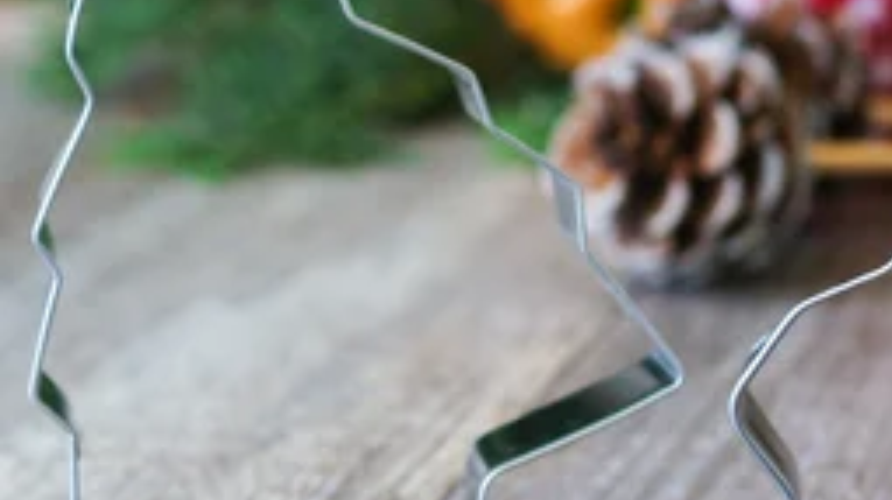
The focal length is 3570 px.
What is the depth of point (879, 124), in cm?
53.7
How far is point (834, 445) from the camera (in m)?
0.428
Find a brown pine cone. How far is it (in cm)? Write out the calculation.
Location: (687, 152)
Opposite edges: (666, 26), (711, 277)
Size in pixels = √((711 − 666)² + (277 − 26)²) = 255 px
Actual size ≈ 3.5 cm
Depth = focal length × actual size ÷ size in pixels = 3570 × 3.5 ÷ 255 = 49.0 cm
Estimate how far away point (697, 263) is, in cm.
48.1
